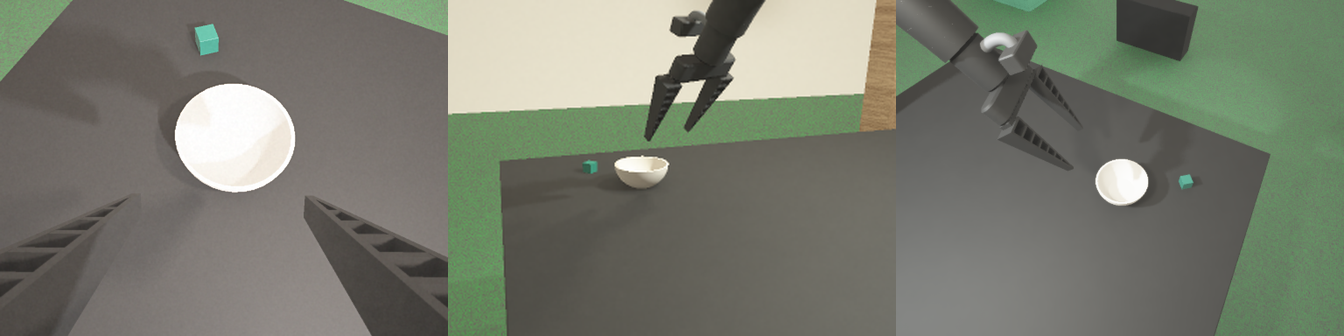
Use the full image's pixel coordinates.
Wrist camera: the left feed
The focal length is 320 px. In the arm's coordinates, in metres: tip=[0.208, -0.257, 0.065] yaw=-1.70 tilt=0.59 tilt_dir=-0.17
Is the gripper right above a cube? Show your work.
Cube: at (206, 39)
Where the gripper would land: (219, 240)
Offset right in the image ~ -0.015 m
Offset up in the image ~ 0.202 m
Image right, in the arm's axes = (cos(yaw), sin(yaw)) = (cos(-1.70), sin(-1.70)) = (-0.129, -0.992)
Image up, in the arm's axes = (-sin(yaw), cos(yaw)) = (0.992, -0.129)
Move = offset right * image right + offset up * image up = -0.015 * (-0.129, -0.992) + 0.202 * (0.992, -0.129) = (0.202, -0.011) m
Goal = tip + move = (0.208, -0.257) + (0.202, -0.011) = (0.410, -0.268) m
Distance to move = sqrt(0.202**2 + (-0.011)**2) = 0.202 m
Lined up (within 0.02 m)? 0.202 >= 0.02, so no
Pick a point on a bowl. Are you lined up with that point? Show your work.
Bowl: at (234, 137)
Where the gripper would land: (219, 240)
Offset right in the image ~ 0.014 m
Offset up in the image ~ 0.097 m
Image right, in the arm's axes = (cos(yaw), sin(yaw)) = (cos(-1.70), sin(-1.70)) = (-0.129, -0.992)
Image up, in the arm's axes = (-sin(yaw), cos(yaw)) = (0.992, -0.129)
Move = offset right * image right + offset up * image up = 0.014 * (-0.129, -0.992) + 0.097 * (0.992, -0.129) = (0.094, -0.026) m
Goal = tip + move = (0.208, -0.257) + (0.094, -0.026) = (0.302, -0.283) m
Distance to move = sqrt(0.094**2 + (-0.026)**2) = 0.098 m
Lined up (within 0.02 m)? 0.098 >= 0.02, so no
